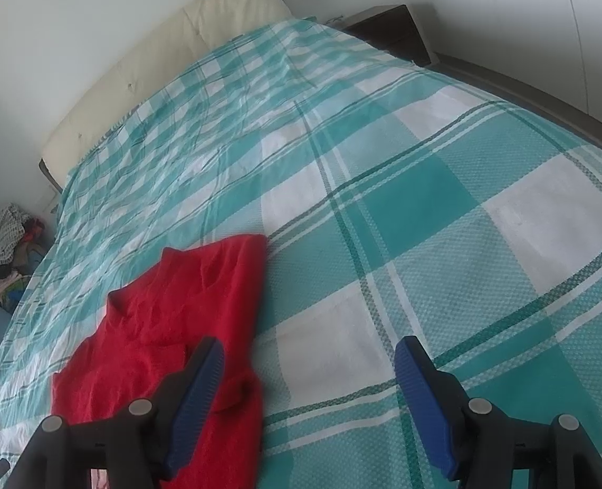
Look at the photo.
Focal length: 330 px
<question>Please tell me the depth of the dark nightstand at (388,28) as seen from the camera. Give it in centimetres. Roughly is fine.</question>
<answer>about 115 centimetres</answer>
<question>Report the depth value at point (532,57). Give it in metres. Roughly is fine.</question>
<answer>about 0.77 metres</answer>
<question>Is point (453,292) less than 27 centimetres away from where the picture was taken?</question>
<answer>yes</answer>
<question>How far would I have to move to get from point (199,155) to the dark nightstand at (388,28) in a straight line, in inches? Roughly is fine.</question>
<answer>about 42 inches</answer>
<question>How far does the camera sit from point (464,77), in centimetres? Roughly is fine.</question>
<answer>about 128 centimetres</answer>
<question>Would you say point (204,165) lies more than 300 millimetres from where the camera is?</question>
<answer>yes</answer>
